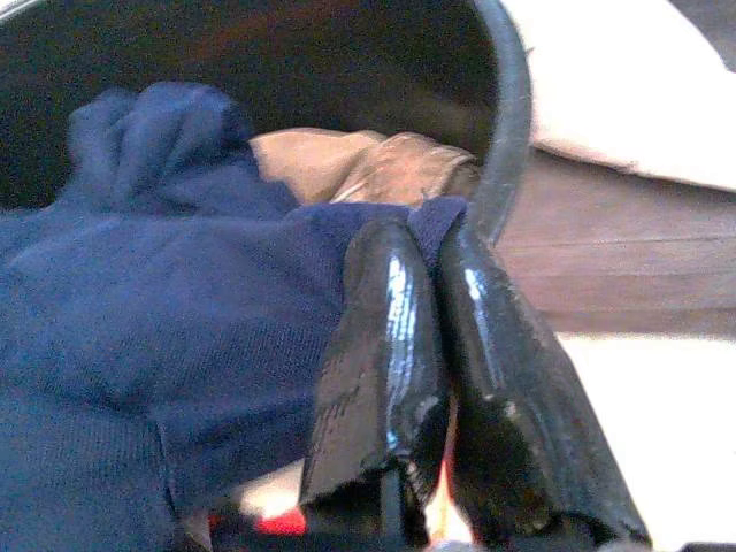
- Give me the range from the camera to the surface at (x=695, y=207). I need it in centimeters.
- 46.1 centimeters
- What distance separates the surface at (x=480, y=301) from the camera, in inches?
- 2.6 inches
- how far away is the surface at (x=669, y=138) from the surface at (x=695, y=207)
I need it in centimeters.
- 8.9 centimeters
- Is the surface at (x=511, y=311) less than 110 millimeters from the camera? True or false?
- true
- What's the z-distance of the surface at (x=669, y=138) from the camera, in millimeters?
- 417 millimeters
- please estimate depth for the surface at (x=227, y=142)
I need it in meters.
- 0.222 meters
